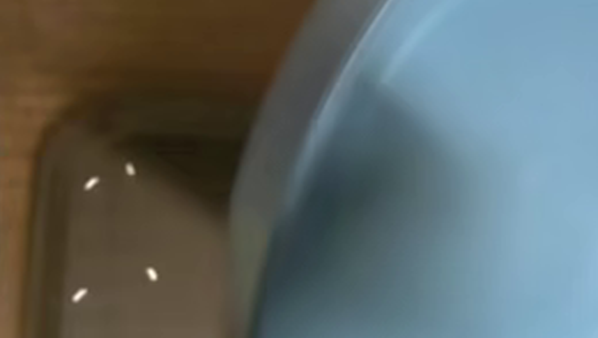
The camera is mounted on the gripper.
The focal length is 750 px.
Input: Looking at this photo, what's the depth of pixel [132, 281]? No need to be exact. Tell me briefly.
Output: Around 377mm.
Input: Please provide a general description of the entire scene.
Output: The photograph is a blurry close-up in which a large, curved, light blue object fills the right side. To its left is a flat grey-brown item with a rounded corner and four small white marks. A brown surface resembling wood is visible along the left and upper edges.
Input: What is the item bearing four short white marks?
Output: It is a flat, grey-brown item with a rounded corner, although its exact identity is unclear.
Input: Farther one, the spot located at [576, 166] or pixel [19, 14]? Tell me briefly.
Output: The farther one is pixel [19, 14].
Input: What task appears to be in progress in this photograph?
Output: The task cannot be determined from this blurry close-up, as no clear action is visible.
